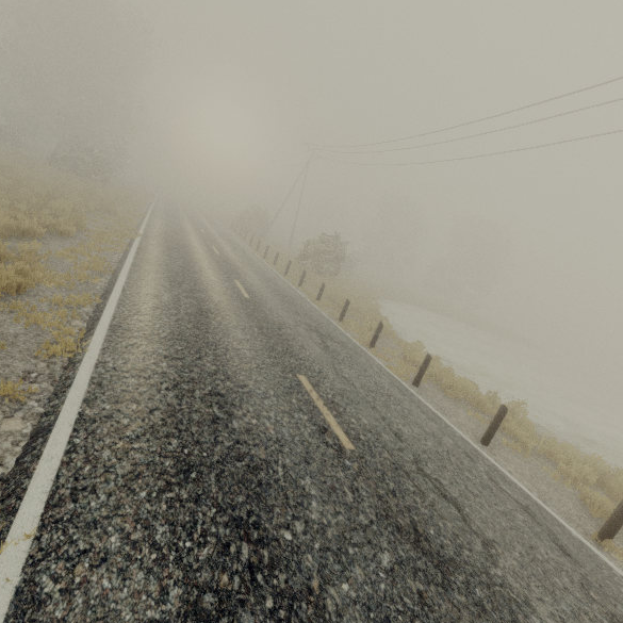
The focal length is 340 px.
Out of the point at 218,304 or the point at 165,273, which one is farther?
the point at 165,273

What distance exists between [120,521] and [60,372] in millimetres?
2780

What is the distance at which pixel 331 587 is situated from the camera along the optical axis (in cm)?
292

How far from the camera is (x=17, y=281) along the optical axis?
6506 millimetres

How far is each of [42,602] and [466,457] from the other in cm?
635

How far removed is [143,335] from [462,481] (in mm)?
6070

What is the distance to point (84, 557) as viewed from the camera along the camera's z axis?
255cm

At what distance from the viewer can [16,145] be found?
3284 centimetres

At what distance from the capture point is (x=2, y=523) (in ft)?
8.70

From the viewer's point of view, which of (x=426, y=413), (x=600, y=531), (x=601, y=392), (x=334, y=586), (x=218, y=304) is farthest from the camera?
(x=601, y=392)

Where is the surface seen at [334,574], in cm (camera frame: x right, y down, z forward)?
(21, 241, 304)

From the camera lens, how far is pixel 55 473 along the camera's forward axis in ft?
10.3

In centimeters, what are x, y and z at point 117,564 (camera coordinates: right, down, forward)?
(-148, 194, 257)

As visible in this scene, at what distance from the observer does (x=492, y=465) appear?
6.50 meters

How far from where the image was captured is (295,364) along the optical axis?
24.3 ft

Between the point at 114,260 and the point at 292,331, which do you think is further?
the point at 114,260

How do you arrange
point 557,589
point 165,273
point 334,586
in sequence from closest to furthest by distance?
point 334,586, point 557,589, point 165,273

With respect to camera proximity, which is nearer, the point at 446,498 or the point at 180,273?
the point at 446,498

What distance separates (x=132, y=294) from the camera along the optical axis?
26.8ft
